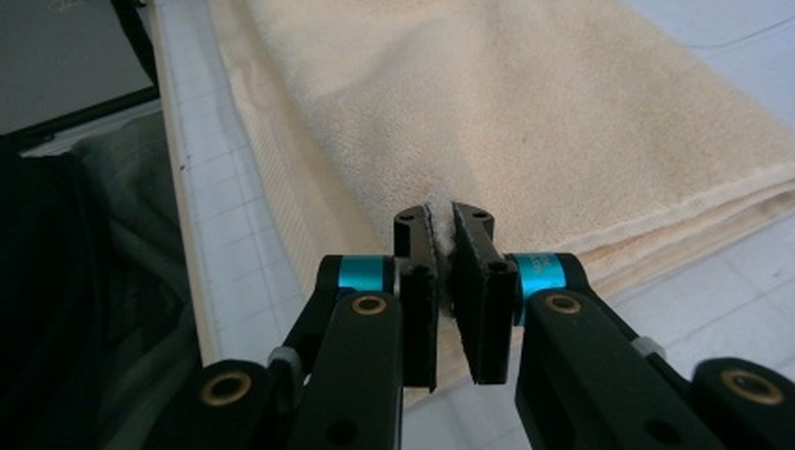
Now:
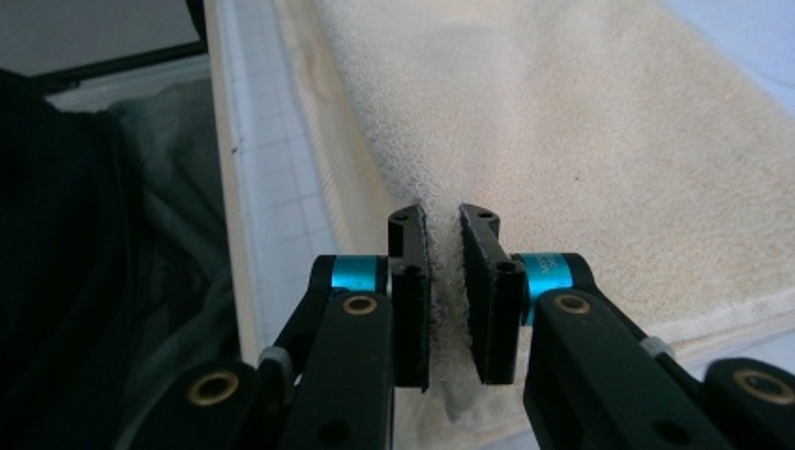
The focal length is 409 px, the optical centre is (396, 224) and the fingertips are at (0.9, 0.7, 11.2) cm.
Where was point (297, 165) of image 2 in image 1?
[241, 173]
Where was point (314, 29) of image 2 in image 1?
[249, 46]
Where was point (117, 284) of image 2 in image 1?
[87, 312]
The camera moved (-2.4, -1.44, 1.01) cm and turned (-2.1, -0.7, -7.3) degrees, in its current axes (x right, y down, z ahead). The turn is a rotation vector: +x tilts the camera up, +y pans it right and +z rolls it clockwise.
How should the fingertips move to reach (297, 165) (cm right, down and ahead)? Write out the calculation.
In image 1: (241, 173)
Lens distortion: small
Corrected for the turn = (241, 173) rotated by (2.1, 0.7, 7.3) degrees = (254, 139)
Parallax in x = 254 - 297 = -43 px
Pixels from centre = 254 - 396 = -142 px
Depth = (focal length * move right - pixels from centre * move ahead) / parallax = (409 * (-2.4) - (-142) * 1.01) / (-43) = (-981.6 - (-143.42)) / (-43) = -838.18 / (-43) = 19.5 cm
Right of the camera = (x - centre x) * depth / focal length = (297 - 396) * 19.5 / 409 = -4.7 cm
Down from the camera = (y - centre y) * depth / focal length = (165 - 224) * 19.5 / 409 = -2.8 cm
From the fingertips = (right, down, depth) - fingertips = (-4.7, -2.8, 19.5) - (0.9, 0.7, 11.2) = (-5.6, -3.5, 8.3) cm
Between the fingers? no
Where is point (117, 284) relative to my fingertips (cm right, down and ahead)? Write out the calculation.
In image 1: (87, 312)
Lens distortion: small
Corrected for the turn = (87, 312) rotated by (2.1, 0.7, 7.3) degrees = (89, 257)
Parallax in x = 89 - 117 = -28 px
Pixels from centre = 89 - 396 = -307 px
Depth = (focal length * move right - pixels from centre * move ahead) / parallax = (409 * (-2.4) - (-307) * 1.01) / (-28) = (-981.6 - (-310.07)) / (-28) = -671.53 / (-28) = 24.0 cm
Right of the camera ≈ -16.6 cm
Down from the camera ≈ 3.5 cm
From the fingertips = (right, down, depth) - fingertips = (-16.6, 3.5, 24.0) - (0.9, 0.7, 11.2) = (-17.5, 2.8, 12.8) cm
Between the fingers? no
